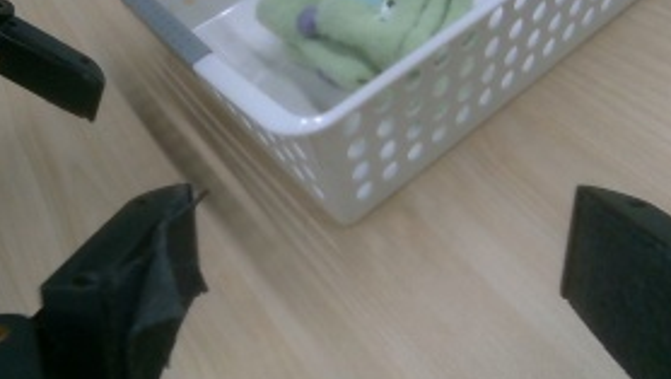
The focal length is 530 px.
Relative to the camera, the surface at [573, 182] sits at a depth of 9.4 in.
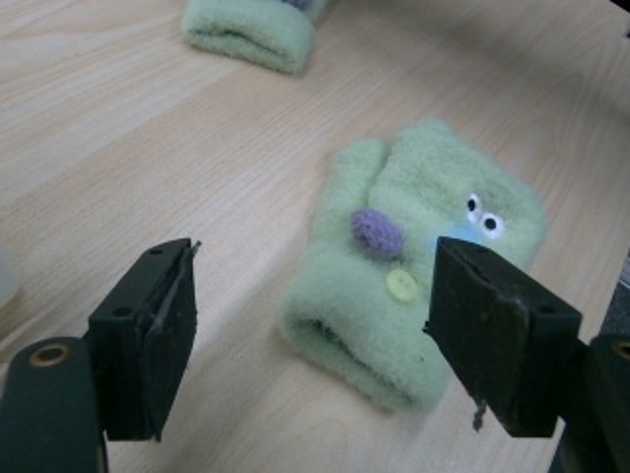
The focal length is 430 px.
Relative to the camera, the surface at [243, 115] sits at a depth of 7.2 in.
